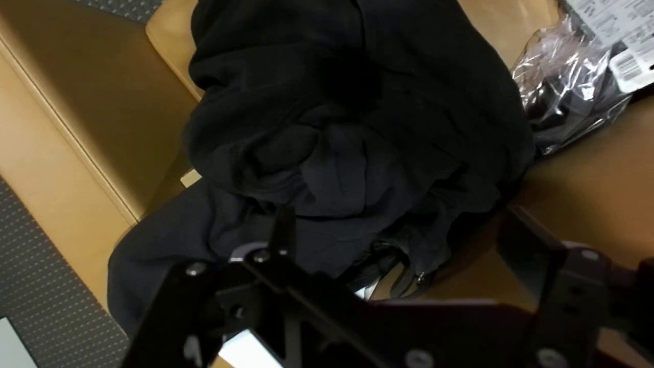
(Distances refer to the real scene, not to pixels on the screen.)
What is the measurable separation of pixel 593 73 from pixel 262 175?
0.411 meters

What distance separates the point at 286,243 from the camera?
128 millimetres

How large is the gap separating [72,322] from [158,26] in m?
1.141

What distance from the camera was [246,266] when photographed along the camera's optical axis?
0.113m

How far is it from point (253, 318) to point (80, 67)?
1.304 feet

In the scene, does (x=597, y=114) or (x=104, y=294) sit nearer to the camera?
(x=104, y=294)

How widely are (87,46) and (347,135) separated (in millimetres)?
333

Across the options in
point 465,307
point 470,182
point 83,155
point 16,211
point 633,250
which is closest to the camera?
point 465,307

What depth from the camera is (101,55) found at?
0.436 metres

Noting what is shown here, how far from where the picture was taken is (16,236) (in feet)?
3.916

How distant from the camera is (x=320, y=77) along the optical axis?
0.342 metres

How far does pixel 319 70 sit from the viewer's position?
1.133ft

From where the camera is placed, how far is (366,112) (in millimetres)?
349

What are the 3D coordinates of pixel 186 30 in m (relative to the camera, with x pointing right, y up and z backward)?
(-0.208, 0.225, -0.547)

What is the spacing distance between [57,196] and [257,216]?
19.7 centimetres

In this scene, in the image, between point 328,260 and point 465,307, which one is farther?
point 328,260

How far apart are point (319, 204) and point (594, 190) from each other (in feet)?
0.928

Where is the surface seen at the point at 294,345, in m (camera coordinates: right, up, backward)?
(-0.009, -0.042, -0.099)

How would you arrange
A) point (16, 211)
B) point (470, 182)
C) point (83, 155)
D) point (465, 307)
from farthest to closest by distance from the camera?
point (16, 211), point (470, 182), point (83, 155), point (465, 307)

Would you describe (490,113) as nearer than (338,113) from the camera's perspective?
No

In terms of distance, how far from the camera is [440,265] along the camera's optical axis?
15.56 inches

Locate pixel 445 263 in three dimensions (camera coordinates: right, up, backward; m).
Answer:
(0.123, -0.084, -0.397)

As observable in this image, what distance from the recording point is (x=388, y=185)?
0.315 m
